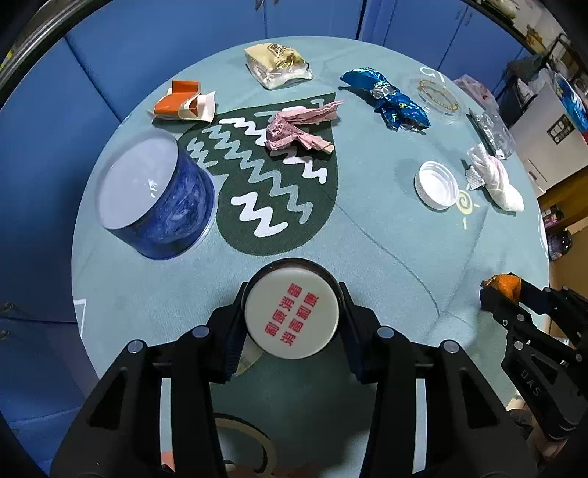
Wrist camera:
[request] What's the depth to point (233,223)? Reply in plain English.
[reply] Along the camera's viewing axis, point (233,223) is 150 mm out.
[request] Could you estimate how far point (308,344) is from the camera? Reply in plain English.
[reply] From the viewpoint of this photo, point (308,344) is 79 mm away.
[request] Tell me the distance from the camera to point (240,340). Reply in plain English.
[reply] The camera sees point (240,340) at a depth of 88 mm.
[request] Taking depth into account, what's the distance between point (336,328) and point (265,276)? Reply in plain English.
[reply] The distance of point (336,328) from point (265,276) is about 34 mm.
[request] How far back from the lens is point (267,327)? Reply in plain English.
[reply] From the viewpoint of this photo, point (267,327) is 81 mm away.
[request] What distance separates point (233,223) from point (308,344)? Reply in plain English.
[reply] A straight line from point (233,223) to point (308,344) would be 98 mm long.
[request] How far away does point (336,328) sit from the point where this was shot? Reply in plain English.
[reply] From the viewpoint of this photo, point (336,328) is 81 mm away.
[request] From the camera, how far is point (265,276)? Reply in plain English.
[reply] The z-distance from the camera to point (265,276) is 85 mm.
